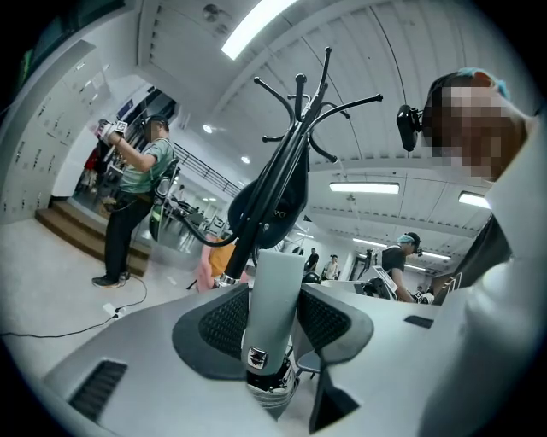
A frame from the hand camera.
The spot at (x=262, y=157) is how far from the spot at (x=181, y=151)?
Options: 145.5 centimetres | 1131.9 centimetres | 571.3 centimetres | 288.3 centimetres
571.3 centimetres
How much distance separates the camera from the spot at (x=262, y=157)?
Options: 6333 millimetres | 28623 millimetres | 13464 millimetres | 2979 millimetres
2979 millimetres
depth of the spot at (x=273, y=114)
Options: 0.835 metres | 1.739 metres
1.739 metres
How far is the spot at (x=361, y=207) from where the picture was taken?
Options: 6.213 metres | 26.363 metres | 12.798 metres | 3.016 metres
3.016 metres
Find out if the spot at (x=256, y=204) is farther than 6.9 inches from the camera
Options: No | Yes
Yes
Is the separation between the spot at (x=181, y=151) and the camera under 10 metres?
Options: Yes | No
Yes
